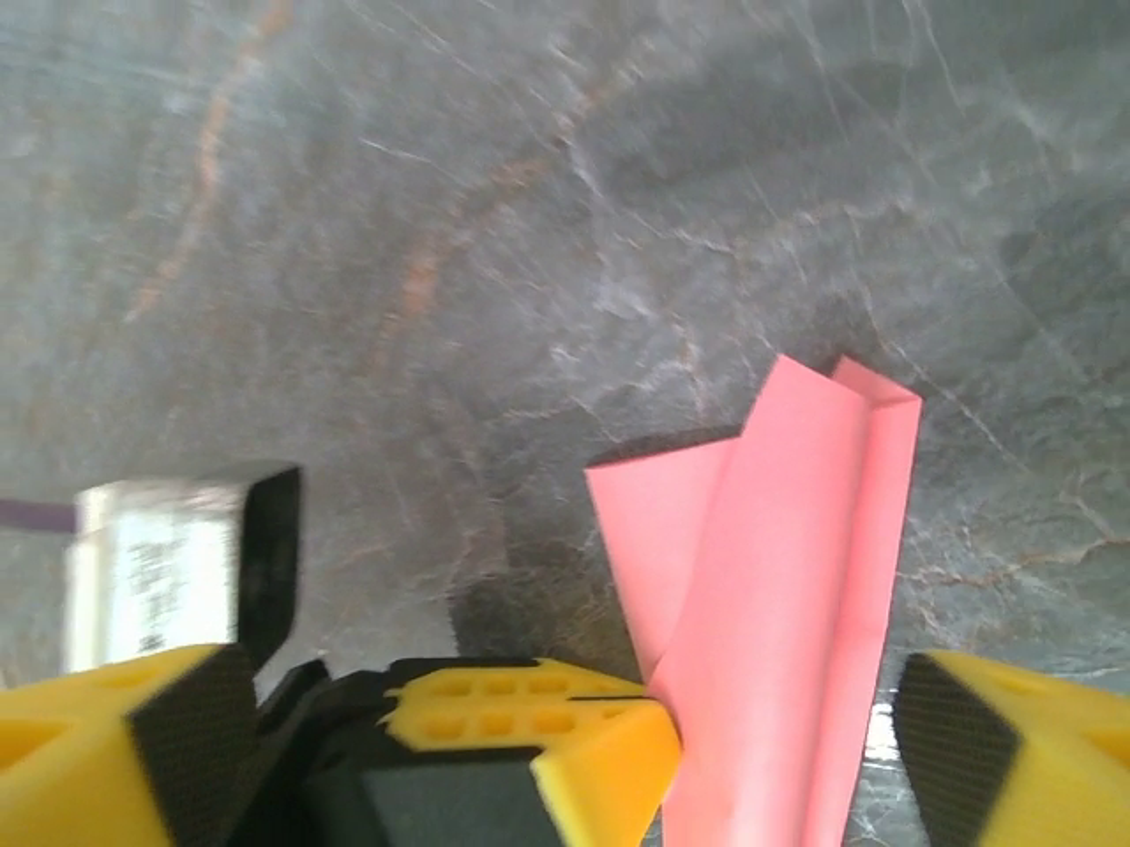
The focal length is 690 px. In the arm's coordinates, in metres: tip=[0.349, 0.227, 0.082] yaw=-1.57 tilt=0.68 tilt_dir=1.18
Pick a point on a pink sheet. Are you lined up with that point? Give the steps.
Pink sheet: pixel (751, 542)
Spot straight below the gripper: (749, 543)
Offset right in the image ≈ 0.000 m
Offset up in the image ≈ 0.000 m
Image right, in the arm's axes = (cos(yaw), sin(yaw)) = (cos(-1.57), sin(-1.57)) = (0.001, -1.000)
Image up, in the arm's axes = (-sin(yaw), cos(yaw)) = (1.000, 0.001)
Move = offset right × image right + offset up × image up = 0.000 × (0.001, -1.000) + 0.000 × (1.000, 0.001) = (0.000, 0.000) m
Goal = tip + move = (0.349, 0.227) + (0.000, 0.000) = (0.349, 0.227) m
Length of the move = √(0.000² + 0.000²) = 0.000 m
Lined up (within 0.02 m)? 0.000 < 0.02, so yes
